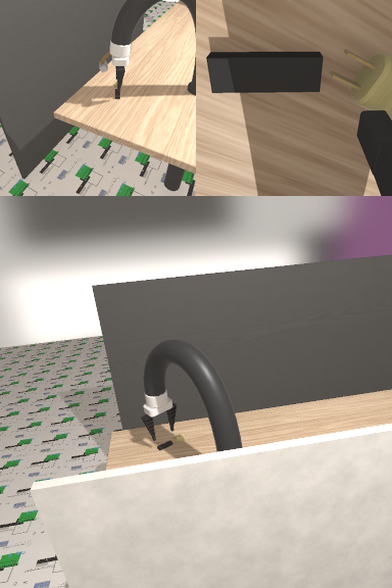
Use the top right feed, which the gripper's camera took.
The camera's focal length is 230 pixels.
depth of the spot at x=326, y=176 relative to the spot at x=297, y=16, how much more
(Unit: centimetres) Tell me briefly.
5.6 cm, approximately.
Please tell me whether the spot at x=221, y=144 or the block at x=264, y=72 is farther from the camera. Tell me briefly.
That would be the spot at x=221, y=144.
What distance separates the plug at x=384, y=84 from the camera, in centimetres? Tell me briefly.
I'd say 10.9 cm.
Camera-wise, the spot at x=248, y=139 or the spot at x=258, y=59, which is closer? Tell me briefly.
The spot at x=258, y=59.
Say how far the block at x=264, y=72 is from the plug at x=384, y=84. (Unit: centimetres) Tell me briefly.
Roughly 5.8 cm.
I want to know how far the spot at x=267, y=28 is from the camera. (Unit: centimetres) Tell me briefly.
The camera is 11.3 cm from the spot at x=267, y=28.
